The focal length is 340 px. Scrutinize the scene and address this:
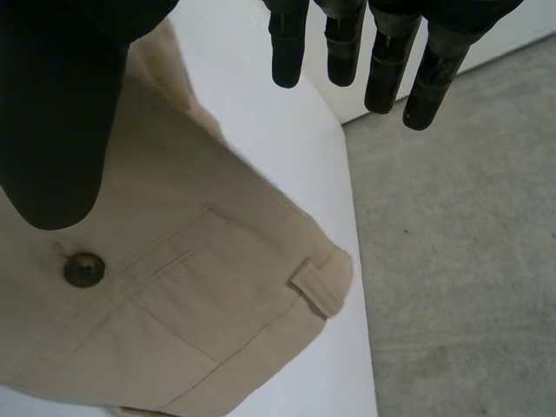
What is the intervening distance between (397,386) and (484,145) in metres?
0.48

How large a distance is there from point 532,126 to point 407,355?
48.4 cm

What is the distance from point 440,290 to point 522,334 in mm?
127

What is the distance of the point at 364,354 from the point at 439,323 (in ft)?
0.44

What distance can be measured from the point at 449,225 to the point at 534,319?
0.20 metres

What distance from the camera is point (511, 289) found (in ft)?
1.73

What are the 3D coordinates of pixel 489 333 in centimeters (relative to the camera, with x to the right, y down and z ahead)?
(32.6, 19.4, 51.5)

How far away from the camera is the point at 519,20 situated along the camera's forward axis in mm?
689

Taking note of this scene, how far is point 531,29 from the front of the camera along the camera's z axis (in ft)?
2.31

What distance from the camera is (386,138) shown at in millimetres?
822

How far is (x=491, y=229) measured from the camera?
587 millimetres

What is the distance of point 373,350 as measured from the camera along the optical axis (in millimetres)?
597

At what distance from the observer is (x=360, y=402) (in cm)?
49.9

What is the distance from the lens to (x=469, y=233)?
605 mm

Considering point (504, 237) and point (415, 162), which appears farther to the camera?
point (415, 162)

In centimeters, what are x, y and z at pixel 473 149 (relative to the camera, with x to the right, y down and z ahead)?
(39.8, -11.2, 68.0)

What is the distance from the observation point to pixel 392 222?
2.301ft

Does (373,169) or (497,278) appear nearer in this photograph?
(497,278)

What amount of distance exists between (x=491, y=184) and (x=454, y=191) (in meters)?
0.06

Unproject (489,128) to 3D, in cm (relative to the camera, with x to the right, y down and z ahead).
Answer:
(43.3, -15.7, 68.5)

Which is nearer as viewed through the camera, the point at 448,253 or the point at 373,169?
the point at 448,253
